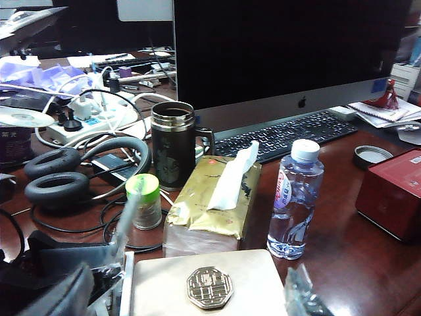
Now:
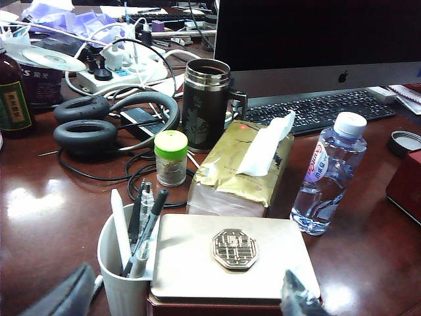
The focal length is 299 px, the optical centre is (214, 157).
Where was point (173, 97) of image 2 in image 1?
[144, 138]
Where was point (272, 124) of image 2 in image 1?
[238, 156]
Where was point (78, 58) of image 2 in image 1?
[46, 112]
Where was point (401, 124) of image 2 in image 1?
[363, 138]
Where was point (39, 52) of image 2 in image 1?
[6, 112]
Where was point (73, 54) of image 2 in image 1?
[41, 108]
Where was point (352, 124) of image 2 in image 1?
[306, 150]
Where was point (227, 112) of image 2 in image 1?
[198, 148]
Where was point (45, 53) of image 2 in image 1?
[12, 112]
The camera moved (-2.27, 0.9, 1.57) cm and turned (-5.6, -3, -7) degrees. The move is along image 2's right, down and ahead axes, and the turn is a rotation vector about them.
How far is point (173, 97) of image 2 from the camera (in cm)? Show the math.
In image 1: (144, 138)
Lens distortion: small
Corrected for the turn = (144, 138) rotated by (5.6, 3, 7) degrees = (164, 101)
Shift in x = 164 - 173 = -9 px, too small to triangulate
Depth by eye: about 71.2 cm
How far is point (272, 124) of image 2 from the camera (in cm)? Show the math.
In image 1: (238, 156)
Lens distortion: small
Corrected for the turn = (238, 156) rotated by (5.6, 3, 7) degrees = (256, 131)
Shift in x = 256 - 272 = -16 px
Pixels from centre = 256 - 214 = 42 px
Depth = (focal length * move right - pixels from centre * move ahead) / shift = (299 * (-2.27) - 42 * 1.57) / (-16) = (-678.73 - 65.94) / (-16) = -744.67 / (-16) = 46.5 cm
